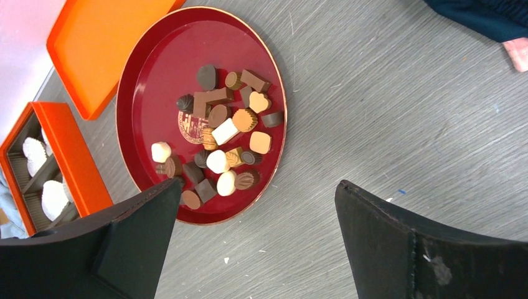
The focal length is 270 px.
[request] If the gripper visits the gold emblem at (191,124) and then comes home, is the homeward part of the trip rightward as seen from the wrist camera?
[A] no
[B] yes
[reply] B
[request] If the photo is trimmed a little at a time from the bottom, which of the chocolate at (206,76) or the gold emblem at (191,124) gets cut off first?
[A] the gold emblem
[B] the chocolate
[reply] A
